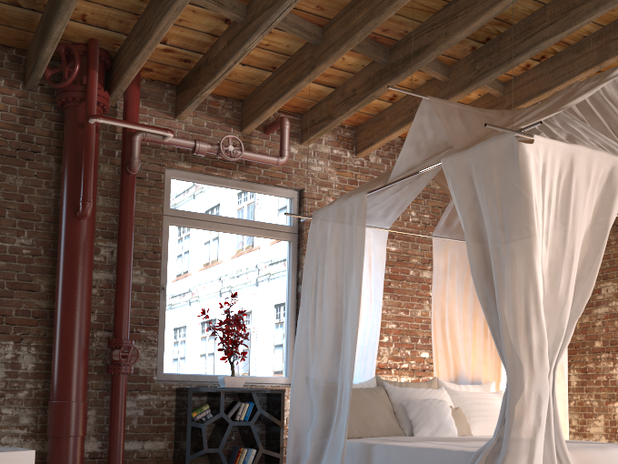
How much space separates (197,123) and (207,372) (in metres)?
2.12

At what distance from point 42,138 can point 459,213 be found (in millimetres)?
3567

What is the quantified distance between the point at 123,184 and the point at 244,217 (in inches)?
46.9

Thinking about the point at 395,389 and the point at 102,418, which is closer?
the point at 395,389

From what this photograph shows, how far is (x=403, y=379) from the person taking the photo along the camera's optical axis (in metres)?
7.63

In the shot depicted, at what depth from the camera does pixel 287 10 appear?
5337 millimetres

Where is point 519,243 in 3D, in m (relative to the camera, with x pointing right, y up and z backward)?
(1.05, -0.05, -3.97)

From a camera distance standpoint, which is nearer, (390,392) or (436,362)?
(390,392)

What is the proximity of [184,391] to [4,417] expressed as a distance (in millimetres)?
1311

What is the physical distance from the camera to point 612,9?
206 inches

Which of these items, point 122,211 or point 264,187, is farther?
point 264,187

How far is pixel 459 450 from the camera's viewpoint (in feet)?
13.7

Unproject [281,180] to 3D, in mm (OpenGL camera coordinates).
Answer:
(-248, 454, -7396)

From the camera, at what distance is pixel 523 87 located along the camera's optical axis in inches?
262

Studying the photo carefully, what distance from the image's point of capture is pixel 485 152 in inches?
167

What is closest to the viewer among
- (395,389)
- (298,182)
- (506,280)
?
(506,280)

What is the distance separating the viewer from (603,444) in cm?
459

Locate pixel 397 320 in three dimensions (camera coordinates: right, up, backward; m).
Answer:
(0.86, -0.85, -7.71)

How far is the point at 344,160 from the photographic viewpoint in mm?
7749

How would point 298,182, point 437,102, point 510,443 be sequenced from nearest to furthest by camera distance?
point 510,443, point 437,102, point 298,182

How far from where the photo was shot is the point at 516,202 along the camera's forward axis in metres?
4.01

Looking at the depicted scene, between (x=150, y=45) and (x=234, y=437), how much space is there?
316 cm

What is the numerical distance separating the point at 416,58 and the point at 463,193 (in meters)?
1.90
